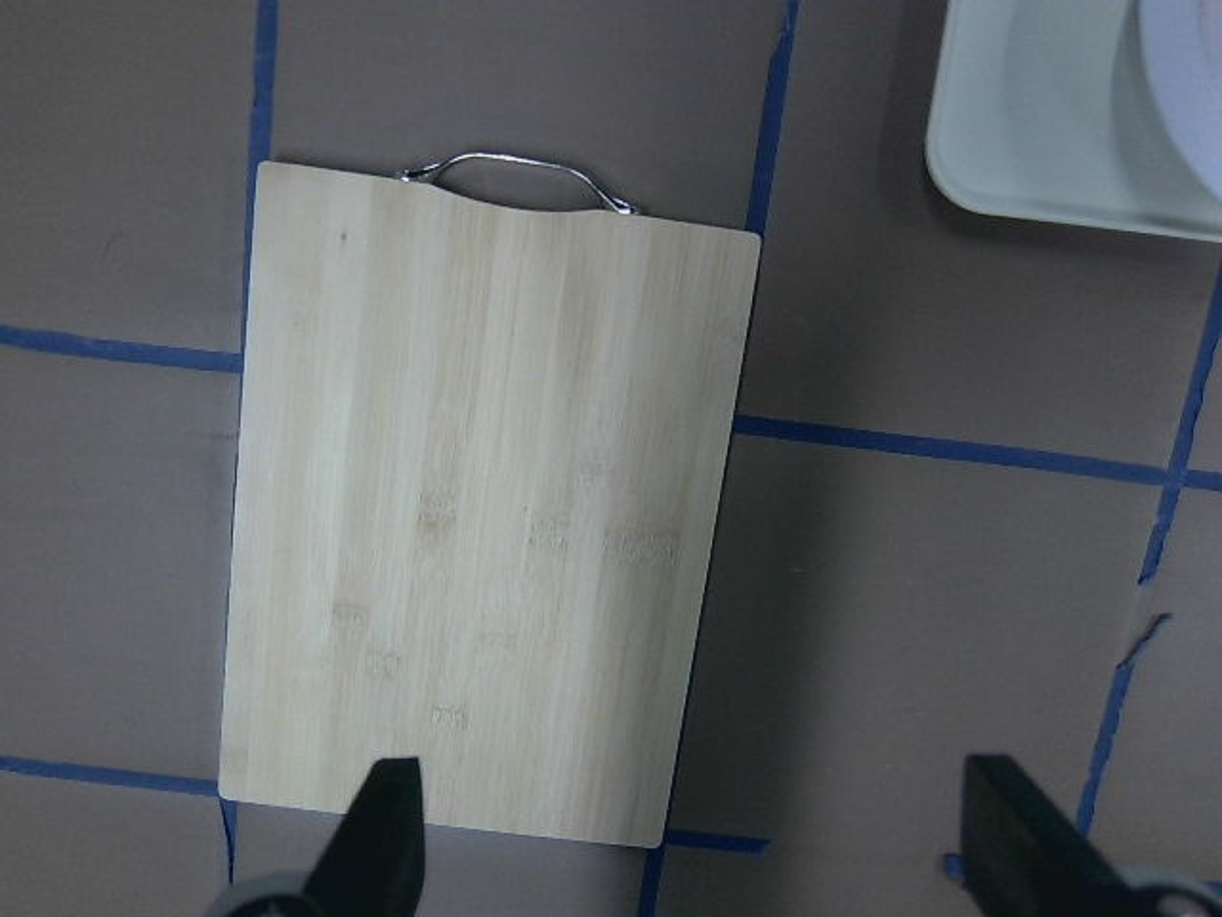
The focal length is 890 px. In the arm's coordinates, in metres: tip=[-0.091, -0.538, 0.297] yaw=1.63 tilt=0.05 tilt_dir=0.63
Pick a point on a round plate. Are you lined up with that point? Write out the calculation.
Round plate: at (1180, 29)
Going straight down, the gripper lands at: (629, 486)
Gap right in the image ≈ 0.266 m
Gap up in the image ≈ 0.216 m
Image right, in the arm's axes = (cos(yaw), sin(yaw)) = (cos(1.63), sin(1.63)) = (-0.059, 0.998)
Image up, in the arm's axes = (-sin(yaw), cos(yaw)) = (-0.998, -0.059)
Move = gap right * image right + gap up * image up = 0.266 * (-0.059, 0.998) + 0.216 * (-0.998, -0.059) = (-0.231, 0.253) m
New position = tip + move = (-0.091, -0.538) + (-0.231, 0.253) = (-0.322, -0.285) m
Length of the move = sqrt((-0.231)^2 + 0.253^2) = 0.343 m
Lined up (within 0.02 m)? 0.343 >= 0.02, so no
